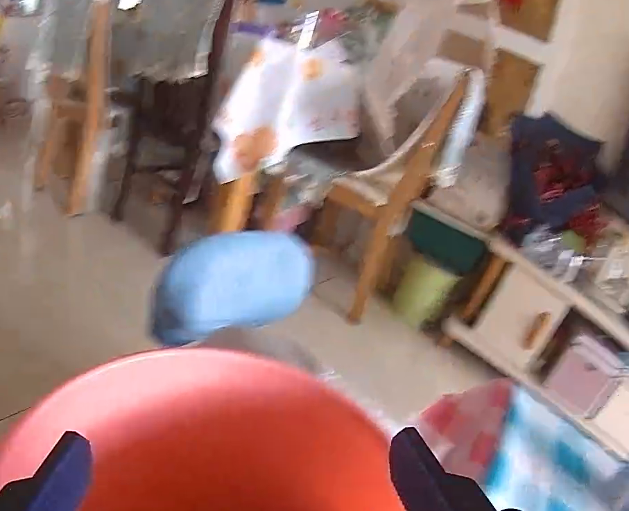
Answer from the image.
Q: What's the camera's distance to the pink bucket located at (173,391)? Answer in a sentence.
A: From where the picture was taken, the pink bucket located at (173,391) is about 227 mm away.
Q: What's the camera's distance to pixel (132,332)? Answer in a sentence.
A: From where the picture was taken, pixel (132,332) is about 999 mm away.
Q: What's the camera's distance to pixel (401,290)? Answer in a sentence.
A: From where the picture was taken, pixel (401,290) is about 1610 mm away.
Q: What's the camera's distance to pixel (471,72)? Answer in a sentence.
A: From where the picture was taken, pixel (471,72) is about 1086 mm away.
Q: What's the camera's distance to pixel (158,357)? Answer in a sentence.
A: From where the picture was taken, pixel (158,357) is about 219 mm away.
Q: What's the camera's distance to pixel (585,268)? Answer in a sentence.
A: From where the picture was taken, pixel (585,268) is about 1261 mm away.
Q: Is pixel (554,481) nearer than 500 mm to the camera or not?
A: Yes
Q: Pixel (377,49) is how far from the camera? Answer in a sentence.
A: Pixel (377,49) appears at a camera distance of 1182 mm.
